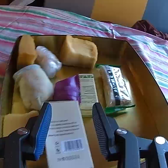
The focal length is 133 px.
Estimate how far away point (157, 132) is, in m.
0.208
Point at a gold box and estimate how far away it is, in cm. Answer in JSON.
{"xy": [152, 92], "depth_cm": 23.8}
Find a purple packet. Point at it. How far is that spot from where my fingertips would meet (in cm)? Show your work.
Where the fingertips would meet: at (71, 105), depth ~ 13.1 cm
Purple packet: at (67, 89), depth ~ 20.7 cm
Ahead = object depth - fingertip depth = 20.7 - 13.1 = 7.6 cm
Right of the fingertips ~ -0.7 cm
Down from the fingertips ~ -0.6 cm
Total distance = sqrt(ahead**2 + right**2 + down**2) = sqrt(7.6**2 + (-0.7)**2 + (-0.6)**2) = 7.7 cm
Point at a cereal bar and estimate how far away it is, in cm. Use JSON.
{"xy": [115, 86], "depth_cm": 23.6}
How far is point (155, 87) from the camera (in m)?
0.231
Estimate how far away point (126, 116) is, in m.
0.233
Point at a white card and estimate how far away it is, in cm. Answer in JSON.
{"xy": [68, 136], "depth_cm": 14.5}
